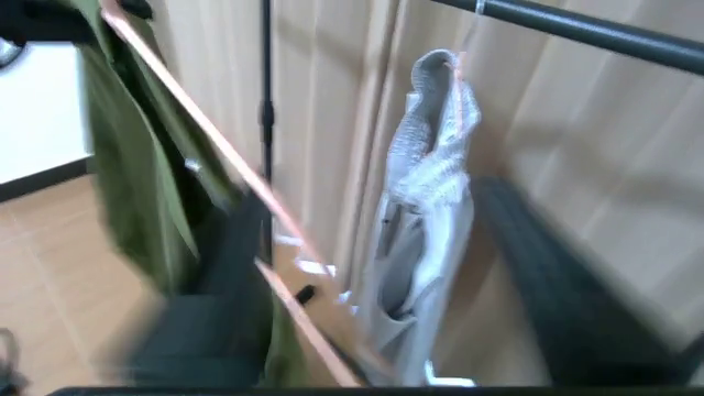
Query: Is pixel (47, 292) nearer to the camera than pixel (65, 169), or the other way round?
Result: pixel (47, 292)
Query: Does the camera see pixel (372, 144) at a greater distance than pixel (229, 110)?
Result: no
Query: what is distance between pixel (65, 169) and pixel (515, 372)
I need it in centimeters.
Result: 198.6
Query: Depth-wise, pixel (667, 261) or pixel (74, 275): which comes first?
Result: pixel (667, 261)
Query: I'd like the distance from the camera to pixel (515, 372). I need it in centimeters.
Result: 99.4
